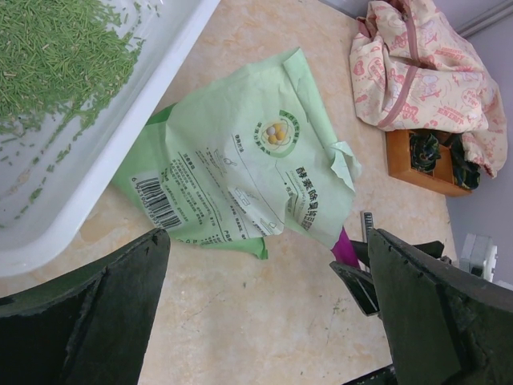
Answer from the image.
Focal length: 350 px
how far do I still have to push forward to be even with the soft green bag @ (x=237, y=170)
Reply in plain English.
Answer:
Roughly 6 inches.
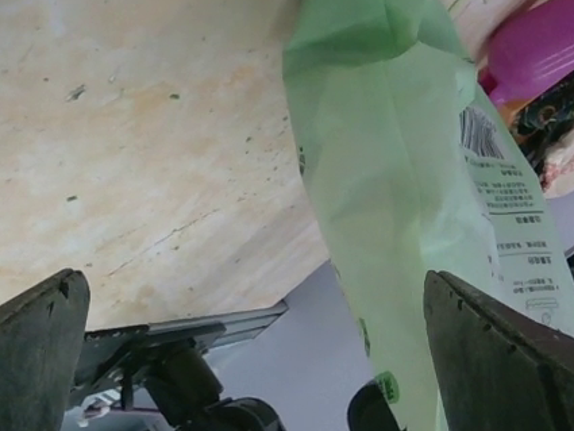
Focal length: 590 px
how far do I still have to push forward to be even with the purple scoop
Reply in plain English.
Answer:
Roughly 11 inches.
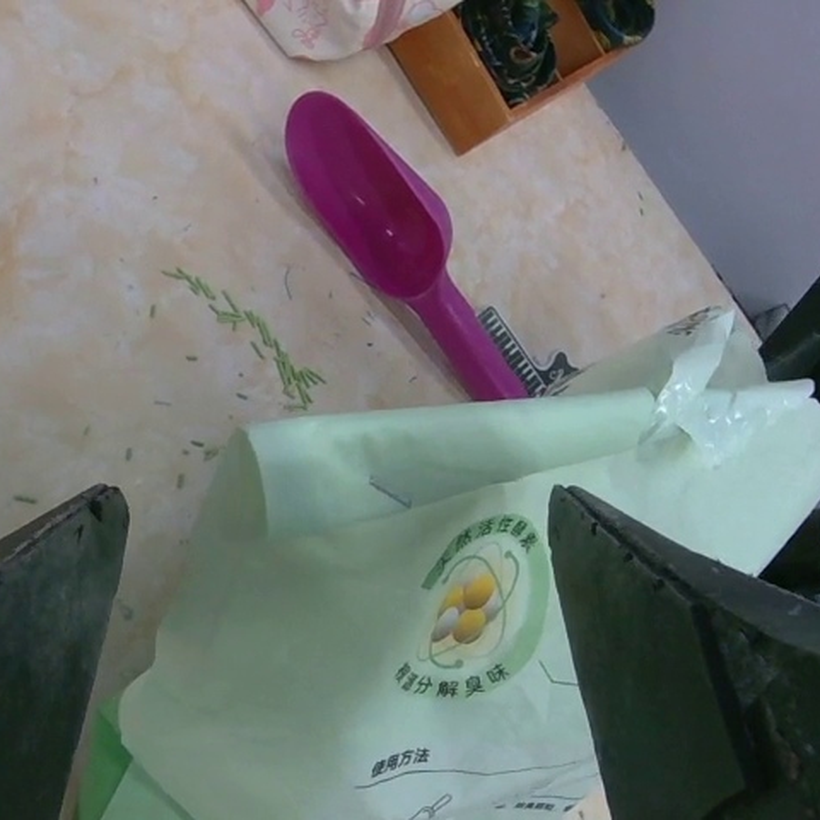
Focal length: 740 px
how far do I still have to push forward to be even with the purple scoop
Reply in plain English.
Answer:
Roughly 10 inches.
